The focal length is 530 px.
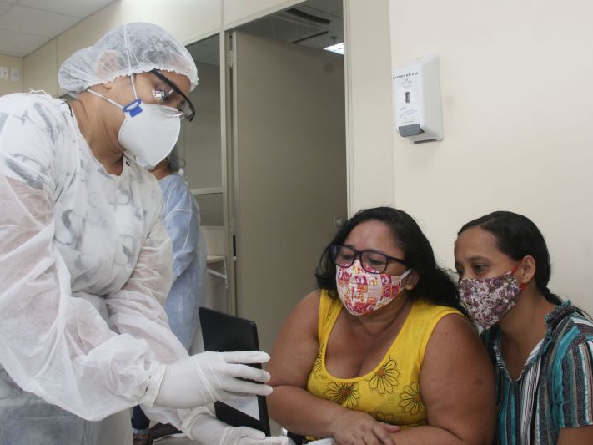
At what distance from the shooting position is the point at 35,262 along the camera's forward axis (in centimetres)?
92

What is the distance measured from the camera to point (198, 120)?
12.2ft

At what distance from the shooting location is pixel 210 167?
3563 millimetres

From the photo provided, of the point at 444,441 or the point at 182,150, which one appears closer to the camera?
the point at 444,441

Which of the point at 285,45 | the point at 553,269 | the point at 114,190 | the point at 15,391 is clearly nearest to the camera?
the point at 15,391

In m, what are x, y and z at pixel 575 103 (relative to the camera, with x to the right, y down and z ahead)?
(0.75, -0.32, 1.44)

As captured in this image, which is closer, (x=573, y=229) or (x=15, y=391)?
(x=15, y=391)

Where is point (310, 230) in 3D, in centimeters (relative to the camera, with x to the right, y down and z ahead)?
(9, 5, 333)

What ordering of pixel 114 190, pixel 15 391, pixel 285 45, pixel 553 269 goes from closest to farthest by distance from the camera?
1. pixel 15 391
2. pixel 114 190
3. pixel 553 269
4. pixel 285 45

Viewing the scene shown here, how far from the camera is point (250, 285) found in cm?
309

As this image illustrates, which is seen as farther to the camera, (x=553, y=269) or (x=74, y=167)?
(x=553, y=269)

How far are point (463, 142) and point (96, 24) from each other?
3.38 m

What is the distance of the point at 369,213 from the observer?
1.49 metres

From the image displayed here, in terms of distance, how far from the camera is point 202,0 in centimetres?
322

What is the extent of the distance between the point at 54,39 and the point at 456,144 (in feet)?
13.6

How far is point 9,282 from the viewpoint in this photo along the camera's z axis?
89cm

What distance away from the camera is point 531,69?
1.51 metres

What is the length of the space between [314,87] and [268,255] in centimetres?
111

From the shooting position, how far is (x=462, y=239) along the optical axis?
4.43 ft

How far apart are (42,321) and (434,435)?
0.87m

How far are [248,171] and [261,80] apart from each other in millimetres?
560

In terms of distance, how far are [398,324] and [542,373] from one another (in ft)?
1.19

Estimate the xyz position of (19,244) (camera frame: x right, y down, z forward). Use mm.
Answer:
(-478, 37, 916)
